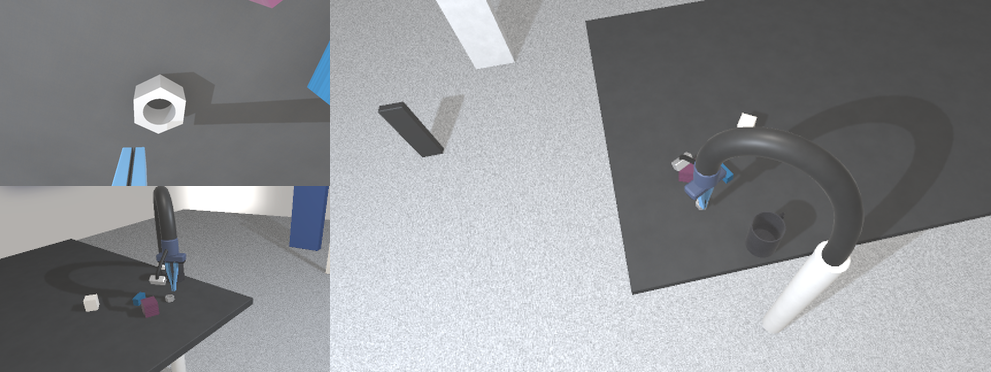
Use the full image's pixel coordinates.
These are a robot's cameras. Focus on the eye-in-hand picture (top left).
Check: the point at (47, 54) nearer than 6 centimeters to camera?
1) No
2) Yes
1

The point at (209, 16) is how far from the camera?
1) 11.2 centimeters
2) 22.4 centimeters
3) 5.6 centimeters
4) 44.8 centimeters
1

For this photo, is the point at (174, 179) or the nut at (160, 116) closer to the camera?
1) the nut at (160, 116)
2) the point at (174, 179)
1

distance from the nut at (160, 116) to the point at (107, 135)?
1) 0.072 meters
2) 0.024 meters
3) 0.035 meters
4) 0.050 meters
4

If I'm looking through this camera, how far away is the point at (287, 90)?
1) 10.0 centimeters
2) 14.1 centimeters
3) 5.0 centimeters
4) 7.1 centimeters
2

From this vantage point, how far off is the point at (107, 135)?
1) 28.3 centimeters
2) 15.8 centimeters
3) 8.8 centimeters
2

